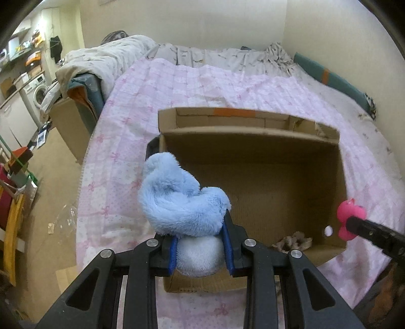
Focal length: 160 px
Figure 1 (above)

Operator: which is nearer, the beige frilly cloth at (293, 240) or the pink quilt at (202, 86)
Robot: The beige frilly cloth.
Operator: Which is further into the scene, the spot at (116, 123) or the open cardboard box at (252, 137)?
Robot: The spot at (116, 123).
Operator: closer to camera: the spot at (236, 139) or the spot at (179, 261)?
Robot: The spot at (179, 261).
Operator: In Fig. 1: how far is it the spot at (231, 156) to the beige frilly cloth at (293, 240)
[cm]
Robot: Approximately 19.2 cm.
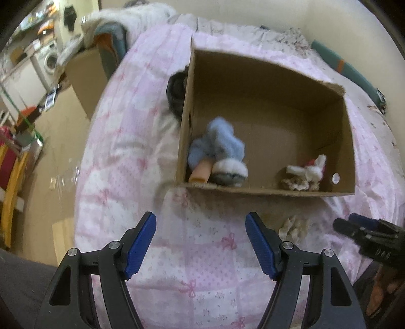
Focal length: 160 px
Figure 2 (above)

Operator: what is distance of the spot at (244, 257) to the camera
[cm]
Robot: Approximately 18.8 cm.
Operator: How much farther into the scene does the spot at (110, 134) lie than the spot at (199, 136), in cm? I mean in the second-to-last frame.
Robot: Approximately 16.8 cm.
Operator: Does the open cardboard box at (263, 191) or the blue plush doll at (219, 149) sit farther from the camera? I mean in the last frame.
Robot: The blue plush doll.
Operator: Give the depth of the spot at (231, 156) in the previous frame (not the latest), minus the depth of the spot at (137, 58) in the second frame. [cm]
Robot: -10.2 cm.
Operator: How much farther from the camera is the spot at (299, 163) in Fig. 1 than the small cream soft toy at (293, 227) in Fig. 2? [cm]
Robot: 8.1 cm.
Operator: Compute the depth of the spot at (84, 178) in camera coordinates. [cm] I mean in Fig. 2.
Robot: Approximately 23.9 cm.
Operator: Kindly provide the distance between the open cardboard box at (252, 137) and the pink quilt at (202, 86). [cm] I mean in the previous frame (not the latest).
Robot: Approximately 51.0 cm.
